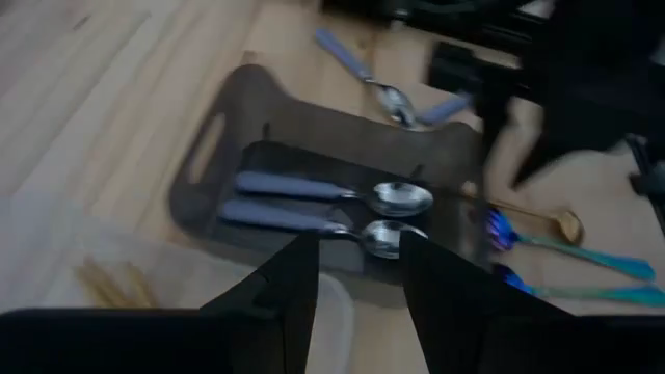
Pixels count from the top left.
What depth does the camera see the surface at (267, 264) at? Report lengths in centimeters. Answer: approx. 8 cm
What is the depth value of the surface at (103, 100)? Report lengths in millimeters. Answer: approx. 297 mm
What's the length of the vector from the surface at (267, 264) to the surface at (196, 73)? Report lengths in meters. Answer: approx. 0.31 m
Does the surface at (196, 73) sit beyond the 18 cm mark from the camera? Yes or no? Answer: yes
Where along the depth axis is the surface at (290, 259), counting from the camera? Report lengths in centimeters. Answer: approx. 8 cm
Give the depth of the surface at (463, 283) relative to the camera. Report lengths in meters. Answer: approx. 0.07 m
